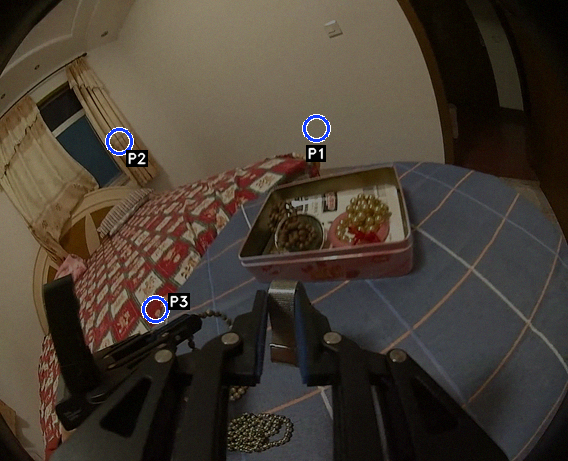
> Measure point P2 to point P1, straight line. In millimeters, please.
about 1833 mm
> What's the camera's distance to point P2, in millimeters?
about 1536 mm
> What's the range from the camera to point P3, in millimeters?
about 357 mm
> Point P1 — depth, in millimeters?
about 1307 mm
